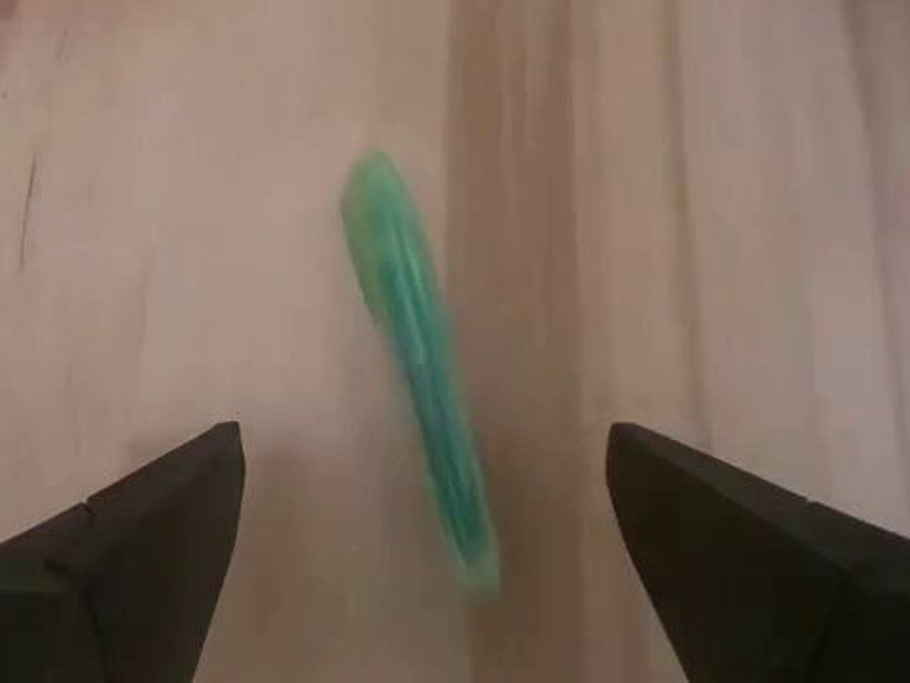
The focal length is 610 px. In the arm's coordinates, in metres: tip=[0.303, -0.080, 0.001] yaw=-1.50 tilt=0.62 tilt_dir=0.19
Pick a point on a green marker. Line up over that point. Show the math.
Green marker: pixel (419, 361)
Going straight down, the gripper lands at: (430, 455)
Gap right in the picture ~ -0.002 m
Gap up in the picture ~ 0.019 m
Picture right, in the arm's axes = (cos(yaw), sin(yaw)) = (cos(-1.50), sin(-1.50)) = (0.071, -0.997)
Picture up, in the arm's axes = (-sin(yaw), cos(yaw)) = (0.997, 0.071)
Move = gap right * picture right + gap up * picture up = -0.002 * (0.071, -0.997) + 0.019 * (0.997, 0.071) = (0.019, 0.003) m
Goal = tip + move = (0.303, -0.080) + (0.019, 0.003) = (0.322, -0.077) m
Length of the move = sqrt(0.019**2 + 0.003**2) = 0.019 m
Lined up before the move (within 0.02 m)? 0.019 < 0.02, so yes
